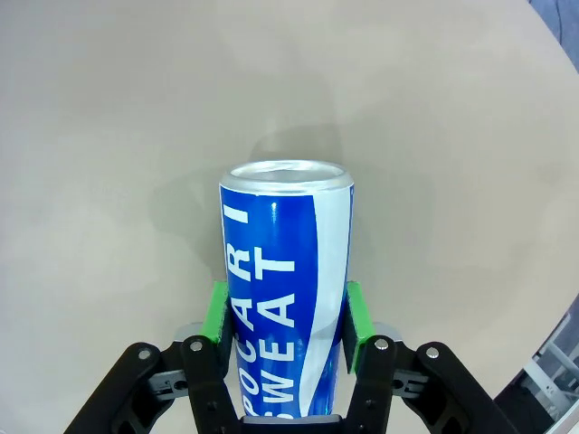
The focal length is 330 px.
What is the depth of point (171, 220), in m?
0.158
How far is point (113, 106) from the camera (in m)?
0.135
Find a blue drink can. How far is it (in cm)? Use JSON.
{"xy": [286, 208], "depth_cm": 10.4}
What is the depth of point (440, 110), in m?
0.154
